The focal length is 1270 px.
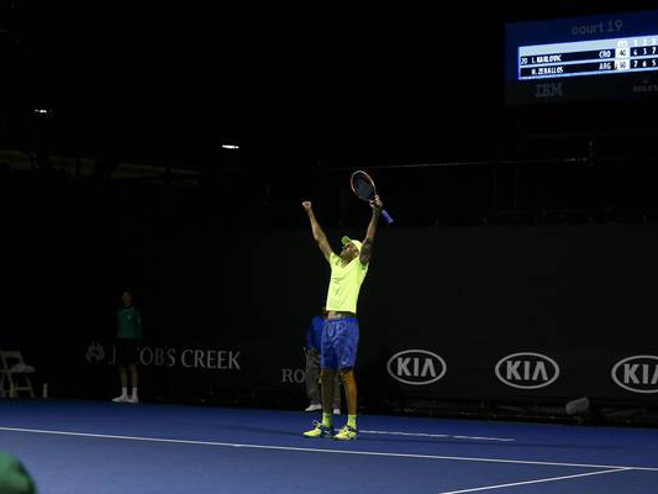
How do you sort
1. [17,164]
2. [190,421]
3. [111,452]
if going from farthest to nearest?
[17,164], [190,421], [111,452]

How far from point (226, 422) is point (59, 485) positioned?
23.6 feet

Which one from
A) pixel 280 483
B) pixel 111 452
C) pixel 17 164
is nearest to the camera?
pixel 280 483

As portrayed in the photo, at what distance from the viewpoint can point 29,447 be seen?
12530mm

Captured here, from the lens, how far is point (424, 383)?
18.8 metres

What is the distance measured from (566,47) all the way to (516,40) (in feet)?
2.82

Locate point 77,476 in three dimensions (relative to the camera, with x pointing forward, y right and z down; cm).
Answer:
(1013, -200, 182)

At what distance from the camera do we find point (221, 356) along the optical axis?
20497 millimetres

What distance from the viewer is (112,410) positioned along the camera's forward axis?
1860cm

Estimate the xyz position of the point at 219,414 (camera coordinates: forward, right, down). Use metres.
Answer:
(18.35, -1.58, 2.41)

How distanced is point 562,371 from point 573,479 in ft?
25.2

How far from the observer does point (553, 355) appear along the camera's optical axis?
708 inches

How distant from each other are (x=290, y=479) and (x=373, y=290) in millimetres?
9559

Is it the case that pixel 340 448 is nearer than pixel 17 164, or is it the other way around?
pixel 340 448

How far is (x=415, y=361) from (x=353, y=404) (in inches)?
221

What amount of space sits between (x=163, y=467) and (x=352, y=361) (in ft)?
10.5

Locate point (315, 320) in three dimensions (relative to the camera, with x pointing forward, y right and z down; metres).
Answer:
(18.69, -0.20, 1.08)

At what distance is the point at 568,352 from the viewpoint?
17904mm

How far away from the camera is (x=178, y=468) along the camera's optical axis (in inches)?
424

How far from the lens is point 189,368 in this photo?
817 inches

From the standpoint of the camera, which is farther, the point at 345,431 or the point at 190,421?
the point at 190,421

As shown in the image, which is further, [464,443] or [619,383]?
[619,383]

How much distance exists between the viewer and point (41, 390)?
2231 cm
